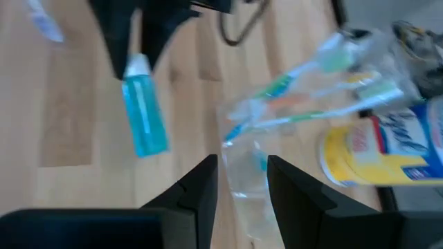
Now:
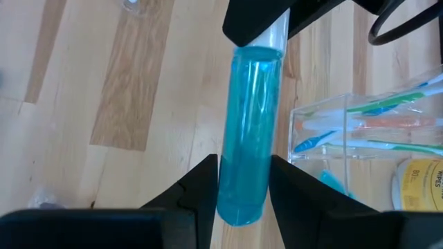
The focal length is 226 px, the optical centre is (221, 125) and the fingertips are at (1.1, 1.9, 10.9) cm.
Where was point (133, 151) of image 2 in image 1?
[81, 165]
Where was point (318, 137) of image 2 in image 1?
[240, 124]
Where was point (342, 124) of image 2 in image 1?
[249, 111]
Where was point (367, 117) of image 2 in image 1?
[268, 101]
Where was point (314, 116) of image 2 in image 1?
[233, 108]
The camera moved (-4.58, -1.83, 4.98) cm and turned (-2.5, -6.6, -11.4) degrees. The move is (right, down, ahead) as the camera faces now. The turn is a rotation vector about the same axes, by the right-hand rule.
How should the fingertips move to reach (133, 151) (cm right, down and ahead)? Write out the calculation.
In image 1: (81, 165)
Lens distortion: small, but the point shifts too little to triangulate reliably
Estimated depth ≈ 20.4 cm
Right of the camera = (x - centre x) · depth / focal length = (133 - 221) · 20.4 / 226 = -7.9 cm
Down from the camera = (y - centre y) · depth / focal length = (151 - 125) · 20.4 / 226 = 2.3 cm
Offset = (right, down, depth) - fingertips = (-7.9, 2.3, 20.4) - (1.1, 1.9, 10.9) = (-9.0, 0.4, 9.5) cm
Is that point where the fingertips would close? no
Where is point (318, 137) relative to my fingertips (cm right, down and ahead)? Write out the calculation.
In image 1: (240, 124)
Lens distortion: small
With the camera's turn undone = (240, 124) rotated by (2.5, 6.6, 11.4) degrees = (267, 121)
Disparity in x = 267 - 318 = -51 px
Pixels from centre = 267 - 221 = 46 px
Depth = (focal length · move right - pixels from centre · move ahead) / disparity = (226 · (-4.58) - 46 · 4.98) / (-51) = (-1035.08 - 229.08) / (-51) = -1264.16 / (-51) = 24.8 cm
Right of the camera = (x - centre x) · depth / focal length = (318 - 221) · 24.8 / 226 = 10.6 cm
Down from the camera = (y - centre y) · depth / focal length = (137 - 125) · 24.8 / 226 = 1.3 cm
Offset = (right, down, depth) - fingertips = (10.6, 1.3, 24.8) - (1.1, 1.9, 10.9) = (9.5, -0.6, 13.9) cm
Is that point where the fingertips would close? no
